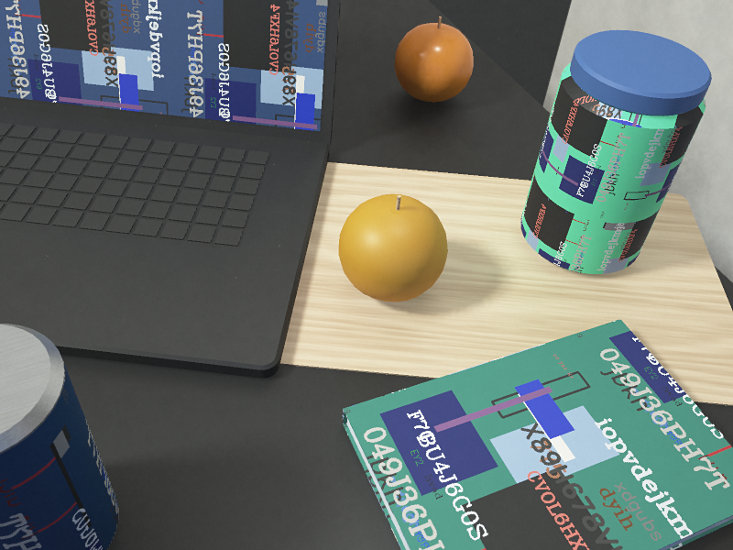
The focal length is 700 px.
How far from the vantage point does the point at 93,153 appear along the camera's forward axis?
1.800 ft

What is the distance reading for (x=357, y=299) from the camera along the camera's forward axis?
18.57 inches

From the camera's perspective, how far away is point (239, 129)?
580 mm

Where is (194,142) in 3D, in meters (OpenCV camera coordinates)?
(-0.138, -0.107, 0.568)

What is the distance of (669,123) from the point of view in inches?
16.21

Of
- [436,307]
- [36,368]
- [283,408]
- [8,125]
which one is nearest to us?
[36,368]

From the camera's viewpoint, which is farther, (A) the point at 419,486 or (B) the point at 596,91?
(B) the point at 596,91

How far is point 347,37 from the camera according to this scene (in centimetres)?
73.8

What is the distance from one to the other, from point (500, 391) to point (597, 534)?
0.092 meters

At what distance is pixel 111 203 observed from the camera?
0.507 metres

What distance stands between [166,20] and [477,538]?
435 millimetres

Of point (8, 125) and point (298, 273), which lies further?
point (8, 125)

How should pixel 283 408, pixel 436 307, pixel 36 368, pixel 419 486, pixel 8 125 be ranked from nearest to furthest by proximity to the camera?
pixel 36 368, pixel 419 486, pixel 283 408, pixel 436 307, pixel 8 125

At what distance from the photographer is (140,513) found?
1.176 ft

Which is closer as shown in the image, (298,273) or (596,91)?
(596,91)

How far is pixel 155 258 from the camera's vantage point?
0.471m

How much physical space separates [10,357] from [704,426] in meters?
0.356

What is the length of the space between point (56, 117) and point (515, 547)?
0.483 m

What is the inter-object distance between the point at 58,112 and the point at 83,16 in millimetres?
84

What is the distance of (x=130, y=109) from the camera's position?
57.9 cm

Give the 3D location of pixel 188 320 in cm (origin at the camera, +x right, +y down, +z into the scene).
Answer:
(-11.0, 2.8, 43.5)

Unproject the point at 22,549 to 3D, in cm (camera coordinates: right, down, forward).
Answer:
(-14.3, 11.4, 29.3)

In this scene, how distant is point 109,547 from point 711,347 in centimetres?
38.0
